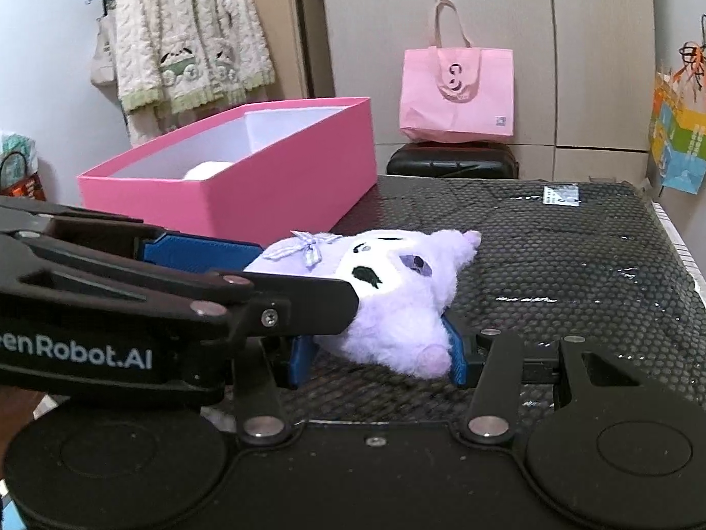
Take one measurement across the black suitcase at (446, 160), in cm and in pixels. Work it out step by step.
Physical size ~ 35.0 cm
Opposite edges: (389, 160), (515, 160)
Size in the image = 515 - 389 = 126 px
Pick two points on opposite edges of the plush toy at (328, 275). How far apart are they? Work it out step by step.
Physical size ~ 8.2 cm
Opposite edges: (256, 258), (449, 305)
Size in the image = sqrt((449 - 256)**2 + (305 - 258)**2) = 199 px
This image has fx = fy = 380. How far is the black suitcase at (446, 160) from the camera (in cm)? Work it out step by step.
Depth = focal length * physical size / size in the image = 380 * 35.0 / 126 = 105.6 cm
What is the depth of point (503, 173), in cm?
95.3
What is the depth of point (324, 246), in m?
0.16
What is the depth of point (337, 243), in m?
0.16
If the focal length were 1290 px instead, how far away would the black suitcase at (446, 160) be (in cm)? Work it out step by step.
Depth = focal length * physical size / size in the image = 1290 * 35.0 / 126 = 358.3 cm
